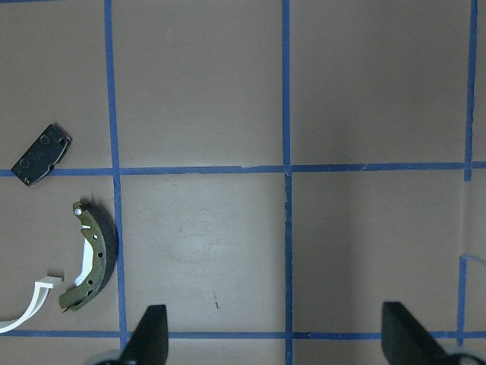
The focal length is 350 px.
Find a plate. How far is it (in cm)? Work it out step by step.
Location: (42, 155)
Opposite edges: (20, 180), (65, 130)
Span in pixels = sqrt((65 - 20)^2 + (180 - 130)^2) = 67 px
Real span: about 9.2 cm
Depth = focal length * real span / span in pixels = 350 * 9.2 / 67 = 48.1 cm
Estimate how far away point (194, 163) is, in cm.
48.7
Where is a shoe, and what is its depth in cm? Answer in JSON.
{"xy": [96, 255], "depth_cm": 48.0}
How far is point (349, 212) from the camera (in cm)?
48.6
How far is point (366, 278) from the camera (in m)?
0.49
